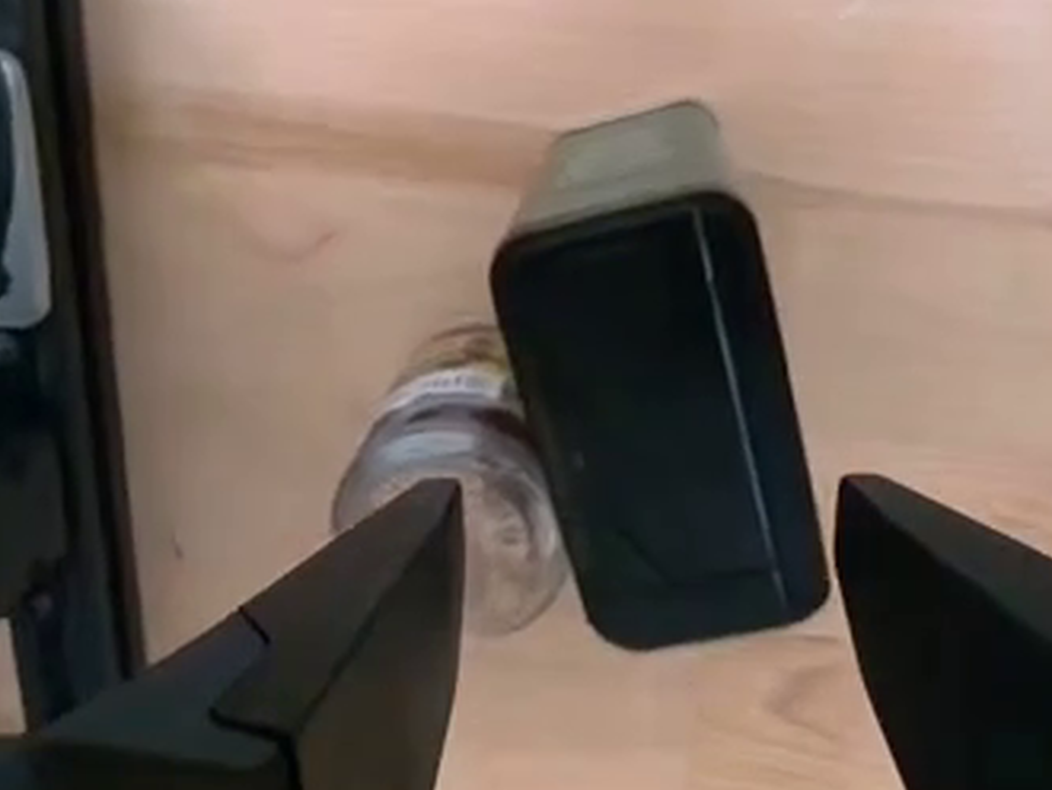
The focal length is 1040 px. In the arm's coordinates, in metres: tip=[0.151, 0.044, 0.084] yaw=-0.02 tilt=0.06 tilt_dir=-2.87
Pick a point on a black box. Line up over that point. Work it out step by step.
Black box: pixel (661, 415)
Spot straight below the gripper: (632, 455)
Error right in the picture ≈ 0.004 m
Error up in the picture ≈ 0.005 m
Picture right, in the arm's axes = (cos(yaw), sin(yaw)) = (cos(-0.02), sin(-0.02)) = (1.000, -0.020)
Picture up, in the arm's axes = (-sin(yaw), cos(yaw)) = (0.020, 1.000)
Move = error right × picture right + error up × picture up = 0.004 × (1.000, -0.020) + 0.005 × (0.020, 1.000) = (0.004, 0.005) m
New position = tip + move = (0.151, 0.044) + (0.004, 0.005) = (0.155, 0.049) m
Distance to move = √(0.004² + 0.005²) = 0.006 m
Lined up to begin with (within 0.02 m)? 0.006 < 0.02, so yes
